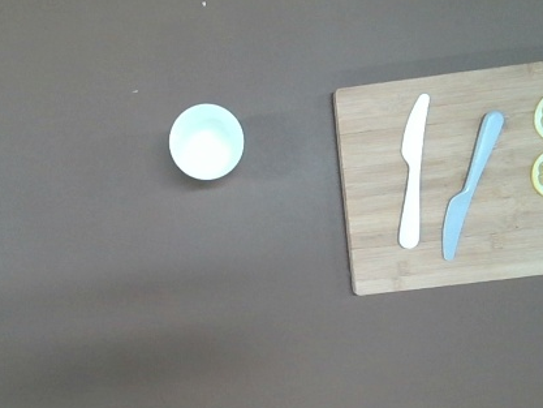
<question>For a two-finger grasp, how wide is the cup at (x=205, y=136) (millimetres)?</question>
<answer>approx. 78 mm</answer>
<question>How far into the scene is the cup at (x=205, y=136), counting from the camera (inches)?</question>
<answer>approx. 22.0 in</answer>
